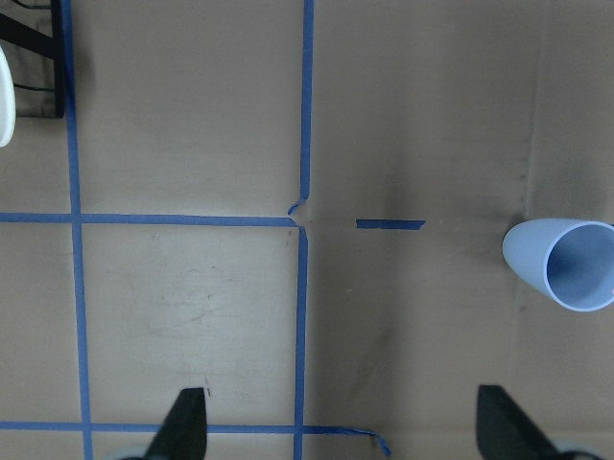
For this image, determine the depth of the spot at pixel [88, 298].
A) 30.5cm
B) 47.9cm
B) 47.9cm
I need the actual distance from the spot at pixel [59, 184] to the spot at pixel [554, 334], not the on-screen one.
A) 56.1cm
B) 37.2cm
A) 56.1cm
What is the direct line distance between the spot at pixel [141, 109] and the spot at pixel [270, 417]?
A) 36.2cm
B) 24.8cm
A) 36.2cm
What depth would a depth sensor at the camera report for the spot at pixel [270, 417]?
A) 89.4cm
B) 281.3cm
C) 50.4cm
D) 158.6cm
C) 50.4cm
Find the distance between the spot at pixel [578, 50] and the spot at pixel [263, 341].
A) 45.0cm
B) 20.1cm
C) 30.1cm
A) 45.0cm
